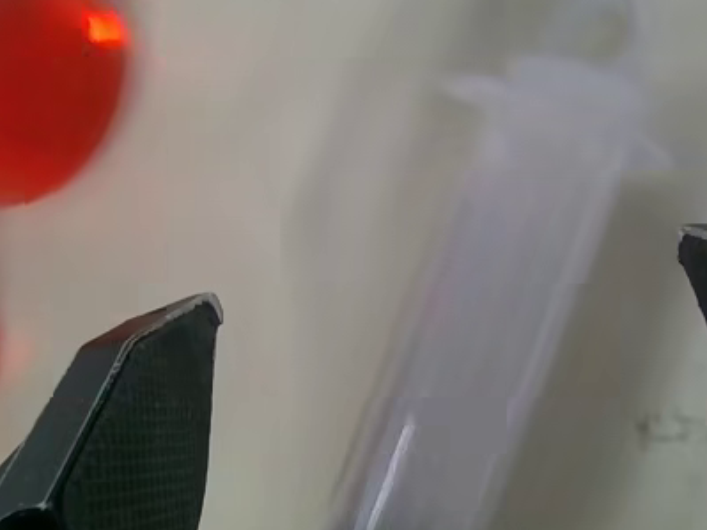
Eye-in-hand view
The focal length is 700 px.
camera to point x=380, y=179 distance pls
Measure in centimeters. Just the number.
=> 15.2
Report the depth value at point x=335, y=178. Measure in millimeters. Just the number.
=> 157
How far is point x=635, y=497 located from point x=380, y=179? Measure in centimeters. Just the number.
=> 8.0
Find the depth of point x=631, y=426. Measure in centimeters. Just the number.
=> 12.3
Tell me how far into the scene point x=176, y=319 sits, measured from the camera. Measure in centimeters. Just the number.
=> 9.0
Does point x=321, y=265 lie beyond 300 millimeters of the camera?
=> no
